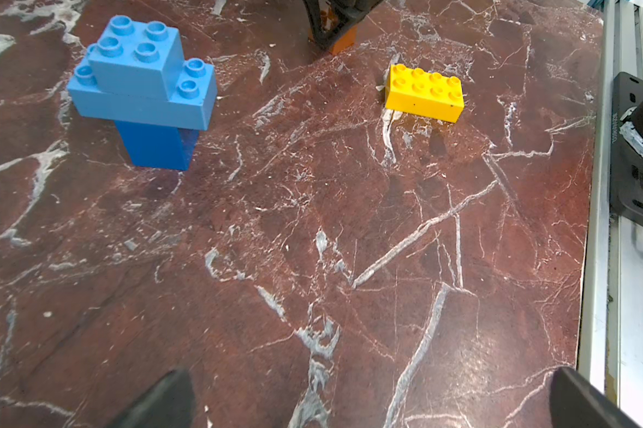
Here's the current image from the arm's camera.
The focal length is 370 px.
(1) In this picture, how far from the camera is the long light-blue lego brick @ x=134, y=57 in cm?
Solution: approximately 17.7 centimeters
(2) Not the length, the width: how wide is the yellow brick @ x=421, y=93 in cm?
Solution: approximately 3.6 centimeters
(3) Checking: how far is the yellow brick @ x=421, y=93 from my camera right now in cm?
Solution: approximately 30.3 centimeters
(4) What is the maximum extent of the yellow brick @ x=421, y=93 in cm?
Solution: approximately 6.5 centimeters
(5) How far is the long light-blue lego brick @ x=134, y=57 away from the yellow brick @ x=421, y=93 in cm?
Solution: approximately 20.1 centimeters
